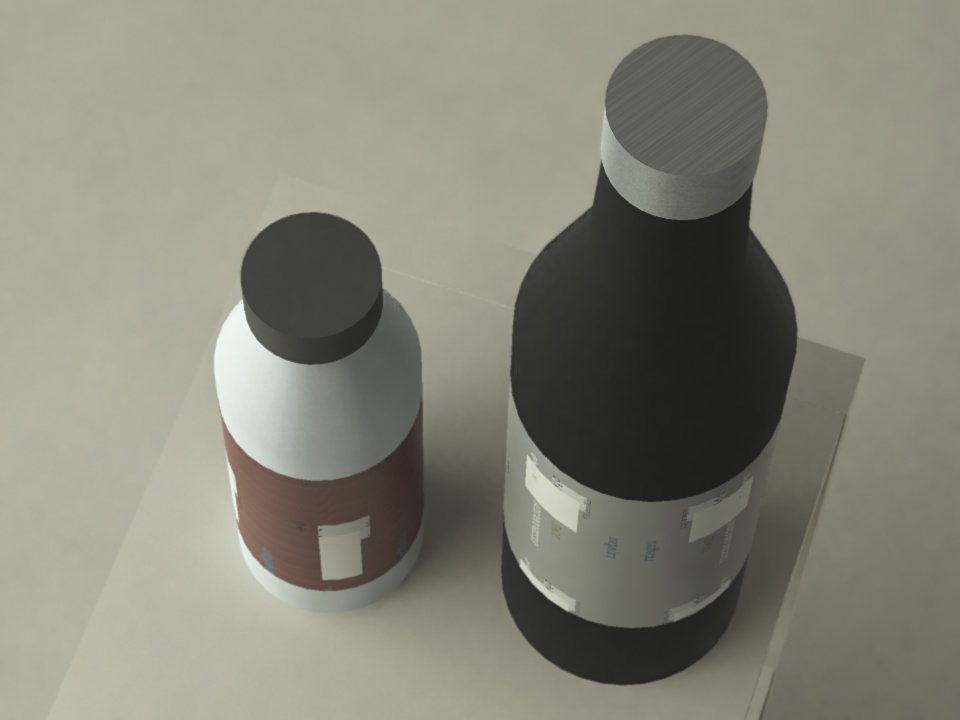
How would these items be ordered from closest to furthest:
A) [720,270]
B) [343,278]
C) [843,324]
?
[720,270]
[343,278]
[843,324]

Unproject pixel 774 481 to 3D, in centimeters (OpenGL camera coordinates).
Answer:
(7.5, -3.1, -80.1)

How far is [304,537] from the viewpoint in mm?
741

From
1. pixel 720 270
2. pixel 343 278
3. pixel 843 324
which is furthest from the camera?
pixel 843 324

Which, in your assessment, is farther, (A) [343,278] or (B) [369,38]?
(B) [369,38]

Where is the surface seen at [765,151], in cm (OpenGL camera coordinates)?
(11.7, 8.5, -129.4)

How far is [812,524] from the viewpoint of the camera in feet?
2.872

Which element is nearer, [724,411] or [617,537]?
[724,411]

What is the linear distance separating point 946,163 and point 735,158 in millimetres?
732

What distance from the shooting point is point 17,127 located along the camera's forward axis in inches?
50.99

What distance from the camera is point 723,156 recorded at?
57.7 cm

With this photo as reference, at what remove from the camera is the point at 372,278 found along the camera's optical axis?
0.669 m

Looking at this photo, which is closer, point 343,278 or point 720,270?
point 720,270

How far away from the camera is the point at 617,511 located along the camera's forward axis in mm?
680

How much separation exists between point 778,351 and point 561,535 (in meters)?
0.080

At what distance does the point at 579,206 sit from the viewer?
1.282 meters

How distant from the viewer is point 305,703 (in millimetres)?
774

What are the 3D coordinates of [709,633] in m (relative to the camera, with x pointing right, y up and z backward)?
(0.056, -0.066, -0.767)

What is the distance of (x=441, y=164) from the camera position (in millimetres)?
1290

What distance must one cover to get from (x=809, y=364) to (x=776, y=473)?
3.2cm

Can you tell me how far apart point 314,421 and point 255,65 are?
636 millimetres

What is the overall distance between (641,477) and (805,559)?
0.245 metres
